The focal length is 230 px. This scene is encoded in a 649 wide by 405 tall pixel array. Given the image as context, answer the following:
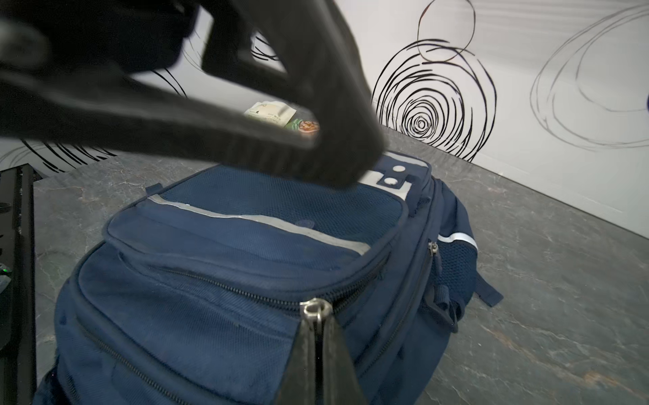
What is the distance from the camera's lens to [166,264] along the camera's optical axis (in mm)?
134

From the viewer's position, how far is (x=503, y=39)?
425 millimetres

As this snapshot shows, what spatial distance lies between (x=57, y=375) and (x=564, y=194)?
2.408 ft

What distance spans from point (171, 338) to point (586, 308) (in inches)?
17.47

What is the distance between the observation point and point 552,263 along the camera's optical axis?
0.323 meters

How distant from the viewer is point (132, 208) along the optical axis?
0.186 m

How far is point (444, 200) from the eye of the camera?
0.886 ft

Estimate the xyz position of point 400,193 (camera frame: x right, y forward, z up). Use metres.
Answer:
(0.084, 0.229, 0.007)

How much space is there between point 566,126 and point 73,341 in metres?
0.692

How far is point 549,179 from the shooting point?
0.449m

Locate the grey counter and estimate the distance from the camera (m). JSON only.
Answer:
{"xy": [526, 280], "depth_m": 0.304}

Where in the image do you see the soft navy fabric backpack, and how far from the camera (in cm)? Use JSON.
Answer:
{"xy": [210, 280], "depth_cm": 12.3}

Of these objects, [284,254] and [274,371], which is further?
[284,254]

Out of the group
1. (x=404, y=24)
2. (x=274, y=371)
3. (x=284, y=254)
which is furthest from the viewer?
(x=404, y=24)

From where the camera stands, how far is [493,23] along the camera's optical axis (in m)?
0.427

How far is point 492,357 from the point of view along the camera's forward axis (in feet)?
0.789

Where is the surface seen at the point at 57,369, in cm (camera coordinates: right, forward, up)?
(-18.6, 16.1, -11.3)

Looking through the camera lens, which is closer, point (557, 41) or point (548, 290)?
point (548, 290)

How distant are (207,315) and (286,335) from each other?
4.9cm
